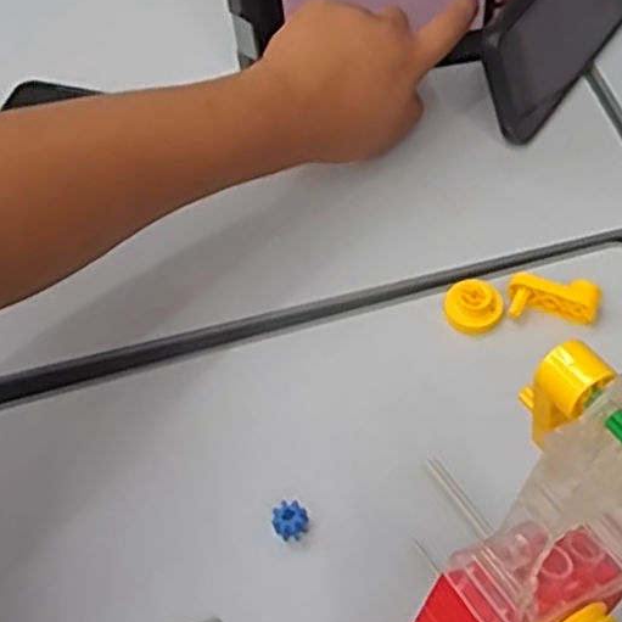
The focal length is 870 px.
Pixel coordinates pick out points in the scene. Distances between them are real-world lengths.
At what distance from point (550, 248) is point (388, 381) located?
134 millimetres

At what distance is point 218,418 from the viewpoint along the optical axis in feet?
1.55

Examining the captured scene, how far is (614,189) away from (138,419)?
32.0cm

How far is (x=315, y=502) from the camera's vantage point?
44.1 cm

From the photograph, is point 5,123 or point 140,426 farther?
point 140,426

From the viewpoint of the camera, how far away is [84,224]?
0.44 m

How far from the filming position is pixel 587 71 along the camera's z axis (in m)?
0.61

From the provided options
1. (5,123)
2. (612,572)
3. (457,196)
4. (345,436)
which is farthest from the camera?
(457,196)

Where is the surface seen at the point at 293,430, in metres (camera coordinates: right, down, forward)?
(-0.009, 0.064, 0.464)

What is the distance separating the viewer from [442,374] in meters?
0.47

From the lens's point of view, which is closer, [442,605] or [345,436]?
[442,605]

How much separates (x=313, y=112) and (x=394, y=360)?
0.475 ft

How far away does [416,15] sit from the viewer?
573mm

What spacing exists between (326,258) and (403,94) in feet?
0.35

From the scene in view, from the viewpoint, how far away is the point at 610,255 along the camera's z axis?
50.8 centimetres

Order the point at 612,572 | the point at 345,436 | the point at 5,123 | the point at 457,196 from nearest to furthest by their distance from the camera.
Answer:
the point at 612,572
the point at 5,123
the point at 345,436
the point at 457,196

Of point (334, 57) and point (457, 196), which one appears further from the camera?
point (457, 196)

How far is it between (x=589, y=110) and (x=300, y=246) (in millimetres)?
218

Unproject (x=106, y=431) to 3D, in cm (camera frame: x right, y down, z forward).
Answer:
(-11.1, 6.6, 47.5)

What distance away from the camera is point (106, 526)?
0.45 metres

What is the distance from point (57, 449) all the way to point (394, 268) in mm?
218

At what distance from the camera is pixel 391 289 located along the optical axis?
51.3 centimetres

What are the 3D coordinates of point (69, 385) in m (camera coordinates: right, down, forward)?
(-0.135, 0.042, 0.495)
